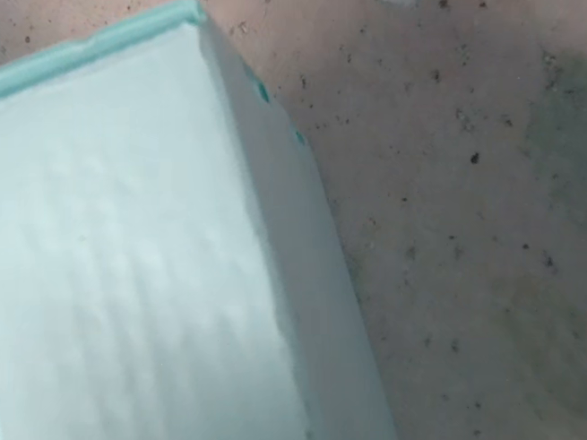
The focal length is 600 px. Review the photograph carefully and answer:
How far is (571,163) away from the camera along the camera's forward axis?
15.5 centimetres

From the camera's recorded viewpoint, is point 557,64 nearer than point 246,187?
No

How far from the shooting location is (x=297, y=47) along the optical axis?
0.18 m

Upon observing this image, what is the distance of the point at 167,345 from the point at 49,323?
1.5 centimetres

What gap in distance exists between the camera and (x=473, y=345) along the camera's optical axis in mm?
162

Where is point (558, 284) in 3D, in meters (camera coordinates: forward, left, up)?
(0.156, -0.065, -0.014)

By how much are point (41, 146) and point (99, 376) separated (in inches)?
1.08

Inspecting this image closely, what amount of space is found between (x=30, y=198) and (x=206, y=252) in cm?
2.4

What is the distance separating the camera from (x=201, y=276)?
7.1 cm

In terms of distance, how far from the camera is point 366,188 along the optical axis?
0.558ft

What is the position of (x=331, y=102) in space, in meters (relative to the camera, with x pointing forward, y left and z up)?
(0.173, -0.011, 0.032)

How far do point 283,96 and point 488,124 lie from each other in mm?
57

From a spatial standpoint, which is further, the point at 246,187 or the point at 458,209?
the point at 458,209

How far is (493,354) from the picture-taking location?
0.527ft

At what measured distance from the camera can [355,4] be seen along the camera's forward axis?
171mm

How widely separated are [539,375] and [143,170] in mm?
123

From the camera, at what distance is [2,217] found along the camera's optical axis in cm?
7.5

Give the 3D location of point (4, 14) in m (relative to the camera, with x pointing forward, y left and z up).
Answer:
(0.207, 0.104, 0.069)

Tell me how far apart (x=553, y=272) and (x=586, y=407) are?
3.1cm

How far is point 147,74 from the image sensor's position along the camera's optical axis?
0.07m
